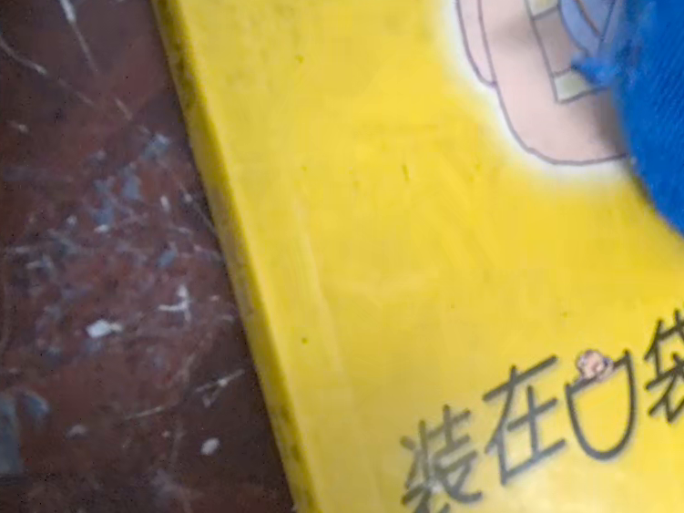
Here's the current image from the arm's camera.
<question>depth from camera for the point at (393, 136)
(in mm)</question>
<answer>96 mm.</answer>
<question>What is the distance between the camera and the cover @ (417, 228), in mm?</question>
<answer>95 mm.</answer>
<question>Looking at this photo, what's the depth of the point at (91, 98), in mm?</question>
<answer>100 mm.</answer>
